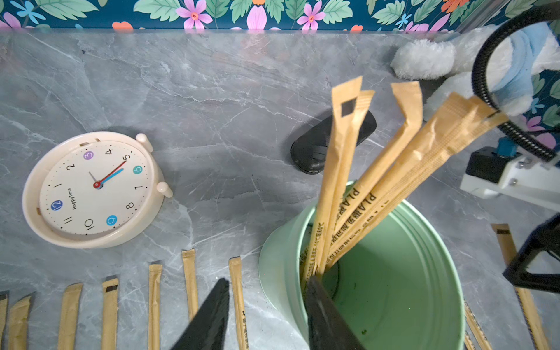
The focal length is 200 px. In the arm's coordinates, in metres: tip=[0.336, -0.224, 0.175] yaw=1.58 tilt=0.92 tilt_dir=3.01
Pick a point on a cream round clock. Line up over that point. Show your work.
Cream round clock: at (96, 188)
Where the gripper would land: (247, 278)
Gap right in the image ≈ -0.174 m
Gap up in the image ≈ 0.087 m
Image right, in the arm's axes = (cos(yaw), sin(yaw)) = (cos(1.58), sin(1.58)) = (-0.009, 1.000)
Image up, in the arm's axes = (-sin(yaw), cos(yaw)) = (-1.000, -0.009)
Move = gap right × image right + gap up × image up = -0.174 × (-0.009, 1.000) + 0.087 × (-1.000, -0.009) = (-0.085, -0.175) m
Target = tip + move = (0.336, -0.224) + (-0.085, -0.175) = (0.251, -0.399) m
Length of the move = √((-0.085)² + (-0.175)²) = 0.195 m
Already lined up (within 0.02 m)? 0.195 ≥ 0.02, so no
